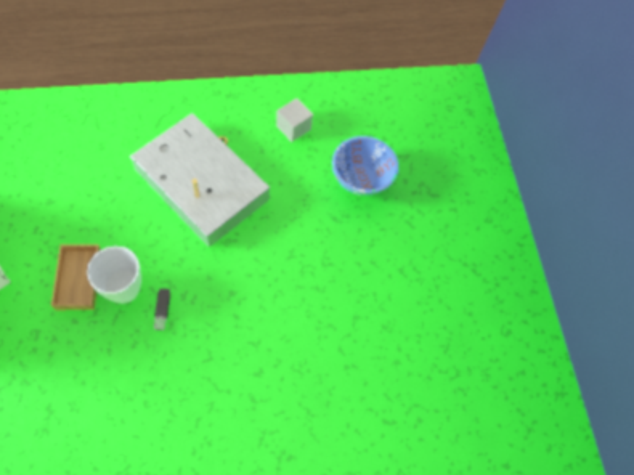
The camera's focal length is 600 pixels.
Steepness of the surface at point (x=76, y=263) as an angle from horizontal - 0 deg
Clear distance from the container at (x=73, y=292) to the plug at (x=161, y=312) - 7.3 cm
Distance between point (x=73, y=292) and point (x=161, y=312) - 11.2 cm
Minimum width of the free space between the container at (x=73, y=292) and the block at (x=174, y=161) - 10.1 cm
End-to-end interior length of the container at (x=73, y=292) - 7.3 cm
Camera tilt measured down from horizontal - 64 deg
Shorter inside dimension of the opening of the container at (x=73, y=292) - 4.2 cm
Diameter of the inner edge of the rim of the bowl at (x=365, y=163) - 7.6 cm
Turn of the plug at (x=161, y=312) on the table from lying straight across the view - 89 deg
